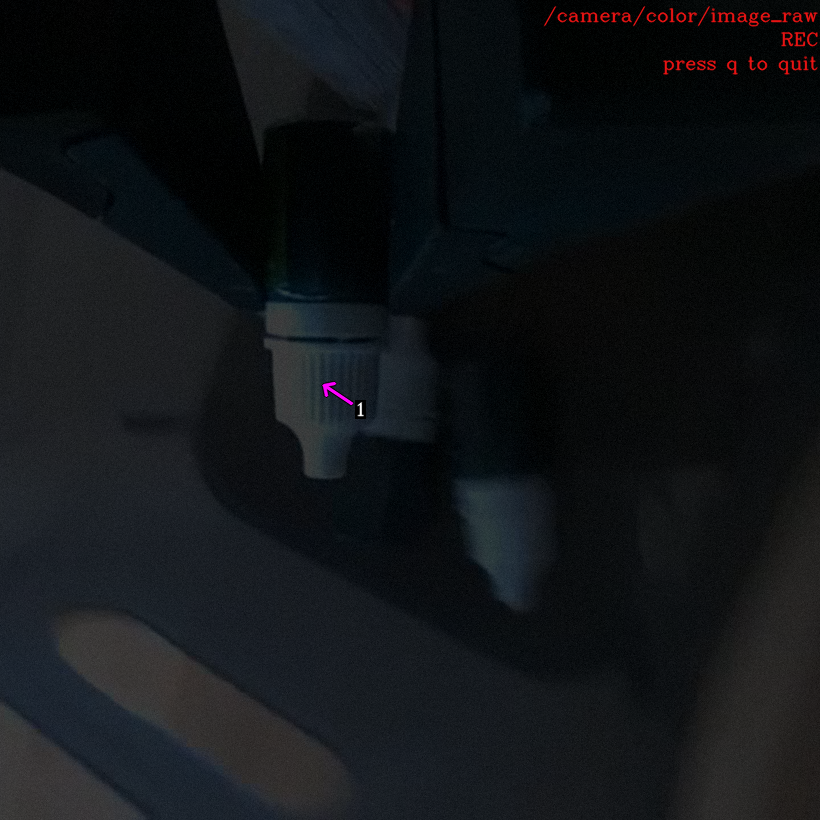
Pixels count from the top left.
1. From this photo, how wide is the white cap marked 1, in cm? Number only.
1.4
